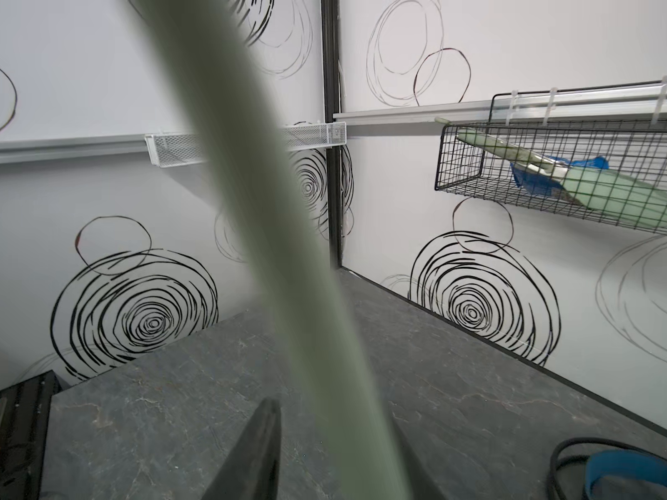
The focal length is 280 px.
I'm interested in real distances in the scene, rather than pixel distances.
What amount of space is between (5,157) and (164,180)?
223mm

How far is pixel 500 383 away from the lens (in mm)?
501

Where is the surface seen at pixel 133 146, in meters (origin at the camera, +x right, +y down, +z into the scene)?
(-0.371, -0.180, 0.498)

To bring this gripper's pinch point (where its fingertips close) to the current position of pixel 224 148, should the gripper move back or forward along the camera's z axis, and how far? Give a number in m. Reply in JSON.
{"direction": "back", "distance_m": 0.025}

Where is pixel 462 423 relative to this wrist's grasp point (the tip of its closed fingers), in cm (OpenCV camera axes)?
(20.1, 19.6, 34.1)

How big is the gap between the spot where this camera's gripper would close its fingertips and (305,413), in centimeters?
40.7

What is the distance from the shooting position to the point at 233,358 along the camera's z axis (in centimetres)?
55.5

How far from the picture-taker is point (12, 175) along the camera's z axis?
42.3 cm

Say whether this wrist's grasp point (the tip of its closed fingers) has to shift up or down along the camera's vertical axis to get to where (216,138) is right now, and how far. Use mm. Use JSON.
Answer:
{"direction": "up", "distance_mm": 76}

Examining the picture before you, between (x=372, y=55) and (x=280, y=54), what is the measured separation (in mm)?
221

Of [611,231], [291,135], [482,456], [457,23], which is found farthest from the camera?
[291,135]

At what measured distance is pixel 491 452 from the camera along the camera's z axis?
399 millimetres

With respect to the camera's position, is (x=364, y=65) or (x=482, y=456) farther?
(x=364, y=65)

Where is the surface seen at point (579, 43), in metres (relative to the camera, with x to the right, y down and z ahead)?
(0.348, -0.274, 0.414)

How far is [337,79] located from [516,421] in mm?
790

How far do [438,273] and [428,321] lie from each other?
0.114 meters

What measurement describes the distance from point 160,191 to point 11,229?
0.763 ft

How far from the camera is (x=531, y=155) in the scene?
0.337m

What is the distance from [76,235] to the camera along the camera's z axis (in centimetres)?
49.5

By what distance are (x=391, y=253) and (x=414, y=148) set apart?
270mm

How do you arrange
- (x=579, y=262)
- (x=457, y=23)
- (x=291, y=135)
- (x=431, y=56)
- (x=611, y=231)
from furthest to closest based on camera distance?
1. (x=291, y=135)
2. (x=431, y=56)
3. (x=457, y=23)
4. (x=579, y=262)
5. (x=611, y=231)

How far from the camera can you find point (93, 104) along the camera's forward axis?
46.4 centimetres

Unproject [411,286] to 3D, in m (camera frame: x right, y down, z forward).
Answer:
(0.207, 0.093, 0.763)

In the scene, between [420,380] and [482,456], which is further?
[420,380]

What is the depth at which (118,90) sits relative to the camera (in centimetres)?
48.1

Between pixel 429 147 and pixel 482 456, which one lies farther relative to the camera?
pixel 429 147

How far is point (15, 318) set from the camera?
46.8 cm
